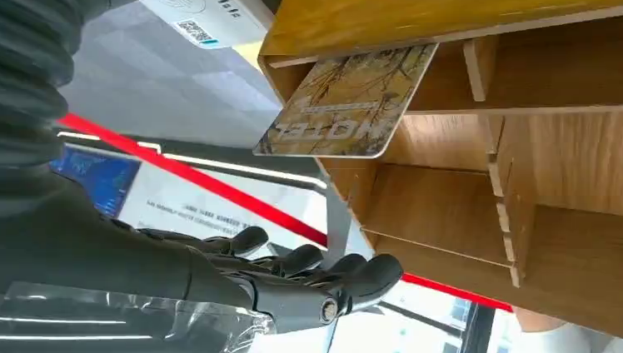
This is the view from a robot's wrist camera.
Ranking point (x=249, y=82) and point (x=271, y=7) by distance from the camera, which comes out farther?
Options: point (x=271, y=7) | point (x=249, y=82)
point (x=249, y=82)
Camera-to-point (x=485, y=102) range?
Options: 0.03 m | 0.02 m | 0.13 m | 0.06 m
0.13 m
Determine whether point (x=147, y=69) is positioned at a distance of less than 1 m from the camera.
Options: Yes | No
No
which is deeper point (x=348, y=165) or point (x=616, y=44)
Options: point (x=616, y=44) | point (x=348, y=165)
point (x=348, y=165)
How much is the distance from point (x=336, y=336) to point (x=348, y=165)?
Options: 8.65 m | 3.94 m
3.94 m
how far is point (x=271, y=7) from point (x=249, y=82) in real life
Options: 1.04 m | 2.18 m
2.18 m
